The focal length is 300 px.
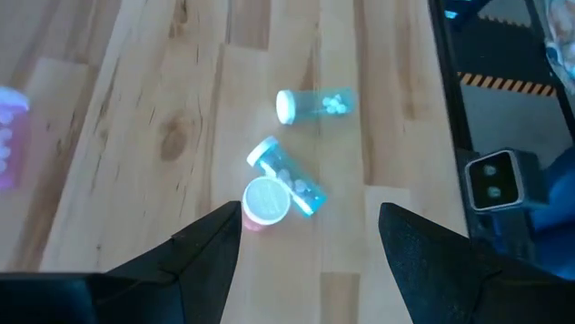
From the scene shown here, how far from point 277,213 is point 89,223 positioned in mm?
132

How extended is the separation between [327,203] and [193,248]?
0.174 metres

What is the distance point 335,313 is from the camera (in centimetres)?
20.7

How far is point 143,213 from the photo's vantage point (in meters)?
0.204

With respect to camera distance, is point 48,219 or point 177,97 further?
point 177,97

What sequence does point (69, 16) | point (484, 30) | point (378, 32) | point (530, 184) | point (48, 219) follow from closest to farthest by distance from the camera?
point (48, 219) → point (530, 184) → point (69, 16) → point (378, 32) → point (484, 30)

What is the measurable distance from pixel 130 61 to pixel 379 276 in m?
0.262

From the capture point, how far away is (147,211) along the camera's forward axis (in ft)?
0.673

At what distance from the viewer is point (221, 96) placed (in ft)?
0.810

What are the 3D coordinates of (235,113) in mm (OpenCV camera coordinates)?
(-43, -40, 245)

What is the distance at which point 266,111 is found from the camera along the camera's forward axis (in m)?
0.251

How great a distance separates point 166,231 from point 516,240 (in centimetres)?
26.6

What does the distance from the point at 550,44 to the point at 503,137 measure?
2.749 ft

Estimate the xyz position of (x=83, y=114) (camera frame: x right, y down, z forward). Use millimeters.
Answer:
(-152, -36, 219)

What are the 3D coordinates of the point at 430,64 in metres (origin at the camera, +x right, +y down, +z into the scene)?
(0.151, -0.103, 0.309)

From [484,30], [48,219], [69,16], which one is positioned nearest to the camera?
[48,219]

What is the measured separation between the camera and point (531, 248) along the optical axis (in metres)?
0.219

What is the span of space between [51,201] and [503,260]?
9.59 inches

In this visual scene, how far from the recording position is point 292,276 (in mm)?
210

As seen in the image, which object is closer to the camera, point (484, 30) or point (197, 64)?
point (197, 64)

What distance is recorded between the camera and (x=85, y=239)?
191 millimetres

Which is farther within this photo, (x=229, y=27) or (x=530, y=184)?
(x=229, y=27)

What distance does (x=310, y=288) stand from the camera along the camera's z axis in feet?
0.687
